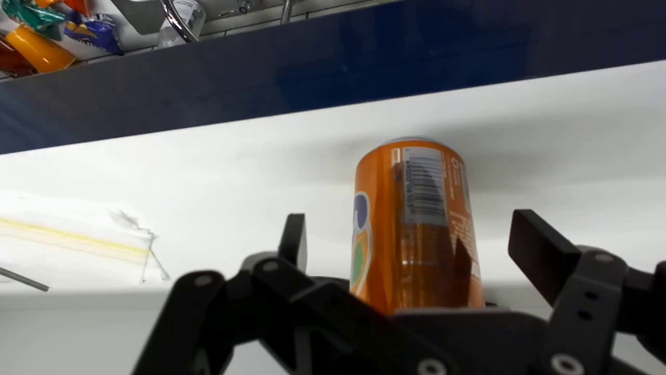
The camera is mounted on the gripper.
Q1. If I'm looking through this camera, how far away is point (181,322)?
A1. I'd say 8.9 cm.

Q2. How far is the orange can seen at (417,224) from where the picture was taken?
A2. Close to 15.8 cm.

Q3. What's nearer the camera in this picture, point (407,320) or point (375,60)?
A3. The closer one is point (407,320).

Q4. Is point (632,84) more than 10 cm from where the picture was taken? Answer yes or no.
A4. Yes

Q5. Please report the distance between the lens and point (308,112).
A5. About 17.4 cm.

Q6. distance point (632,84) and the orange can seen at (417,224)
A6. ~10.1 cm

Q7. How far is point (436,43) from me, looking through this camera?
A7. Somewhere near 17.8 cm.

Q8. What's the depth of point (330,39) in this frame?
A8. It's about 20.1 cm away.

